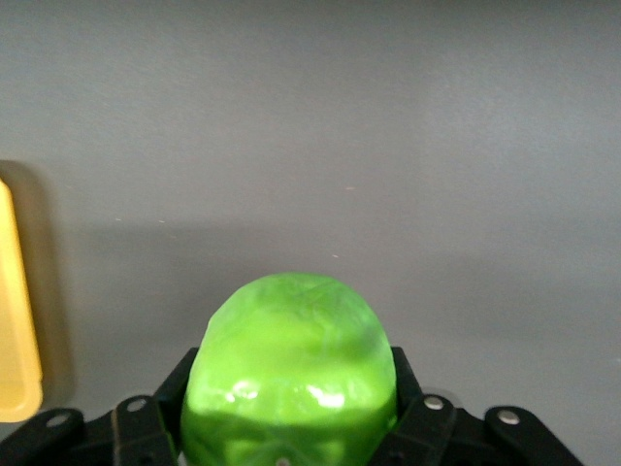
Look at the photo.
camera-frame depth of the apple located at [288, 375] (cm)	10.7
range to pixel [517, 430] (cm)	9.6
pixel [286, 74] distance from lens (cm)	30.8
